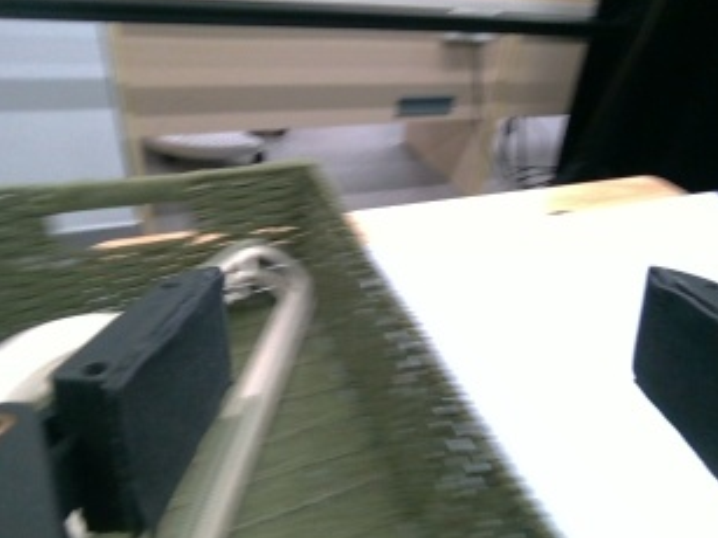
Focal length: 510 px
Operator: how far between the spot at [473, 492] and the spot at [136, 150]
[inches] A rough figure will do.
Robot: I'd say 56 in.
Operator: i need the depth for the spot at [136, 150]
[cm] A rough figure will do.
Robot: The depth is 140 cm.
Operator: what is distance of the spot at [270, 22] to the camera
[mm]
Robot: 1039 mm.
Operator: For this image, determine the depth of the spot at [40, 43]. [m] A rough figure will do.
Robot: Somewhere near 1.15 m.
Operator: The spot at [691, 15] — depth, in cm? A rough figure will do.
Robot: It's 122 cm away.
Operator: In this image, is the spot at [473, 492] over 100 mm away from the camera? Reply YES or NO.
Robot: YES
